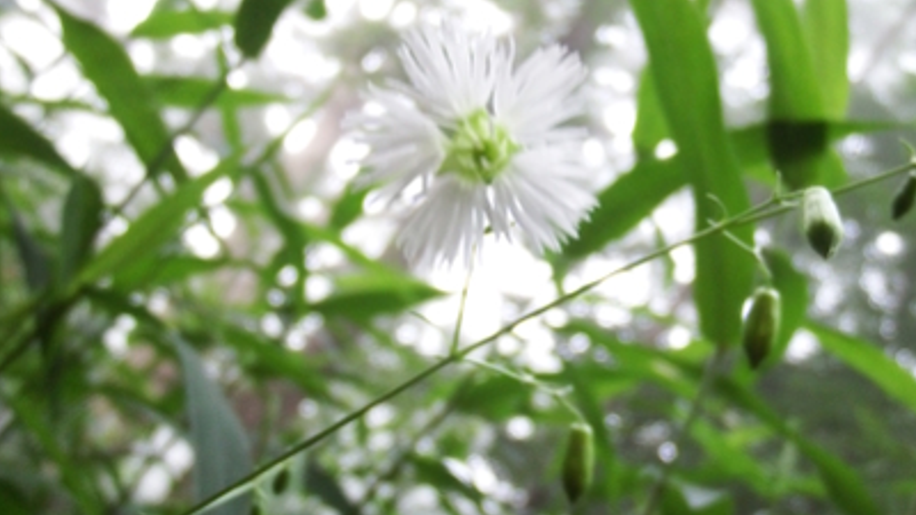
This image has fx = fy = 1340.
### Tell me which of the hanging seed pod at (761,326) and the bamboo leaf at (681,90) sits nearer to the lens.
the hanging seed pod

### how far away is the white flower at (479,143) from the camera in this shot
(in centimeters)
approximately 13.9 cm

### Estimate the distance between the camera and the point at (784,108). (in centimeters)
approximately 19.3 cm

### Which is nearest the camera out of the point at (145,131) and the point at (417,159)?
the point at (417,159)

### Give me the direct distance from the white flower at (479,143) to the bamboo leaf at (681,90). (in centimeters)
approximately 4.8 cm

### How far does the point at (456,104) lie from the point of view of this shot, in centimeters?
approximately 13.8 cm

